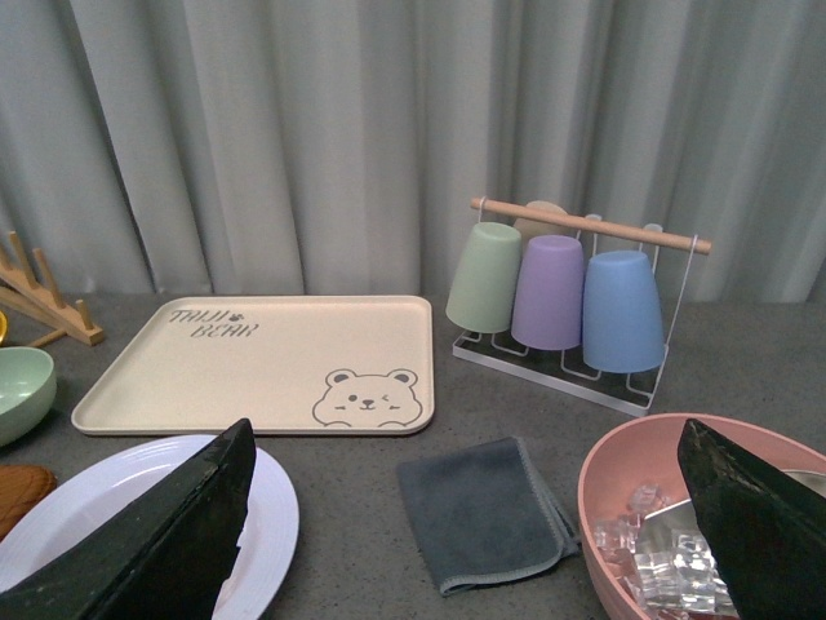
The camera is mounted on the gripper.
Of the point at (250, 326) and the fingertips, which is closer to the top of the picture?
the point at (250, 326)
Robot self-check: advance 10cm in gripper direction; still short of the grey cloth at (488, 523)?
yes
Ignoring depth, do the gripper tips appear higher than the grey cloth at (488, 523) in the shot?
yes
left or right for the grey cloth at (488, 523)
right
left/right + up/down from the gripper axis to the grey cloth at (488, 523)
5.2cm right, 28.5cm down
